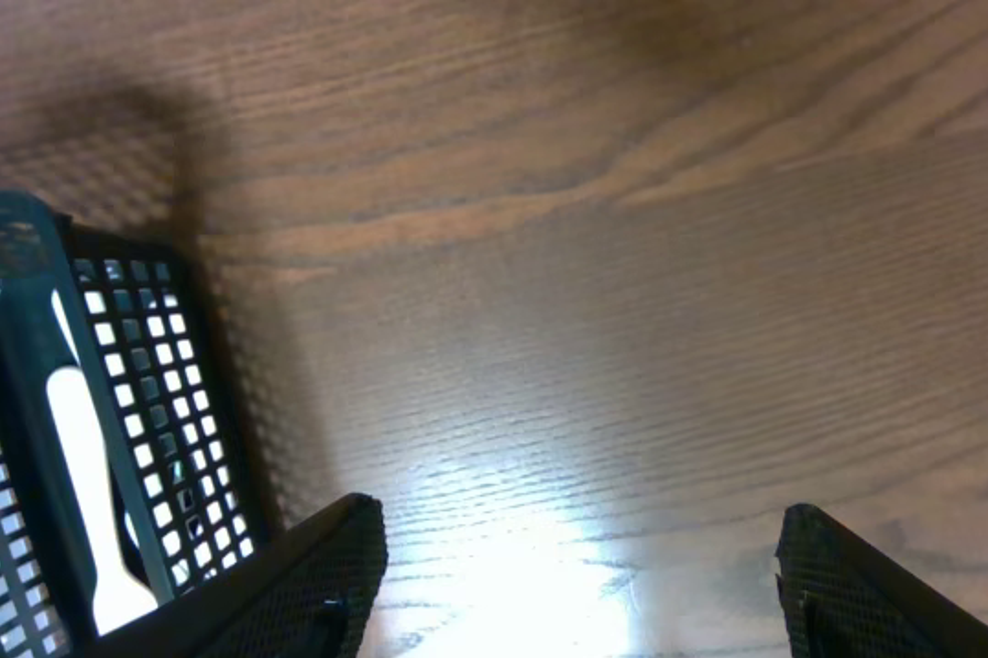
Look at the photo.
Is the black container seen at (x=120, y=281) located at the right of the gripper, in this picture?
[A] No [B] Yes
A
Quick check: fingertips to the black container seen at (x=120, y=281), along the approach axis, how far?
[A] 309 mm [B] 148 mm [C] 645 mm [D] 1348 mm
B
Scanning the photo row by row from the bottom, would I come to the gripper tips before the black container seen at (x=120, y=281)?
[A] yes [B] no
A
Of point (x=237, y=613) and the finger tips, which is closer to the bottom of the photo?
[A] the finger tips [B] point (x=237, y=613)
B
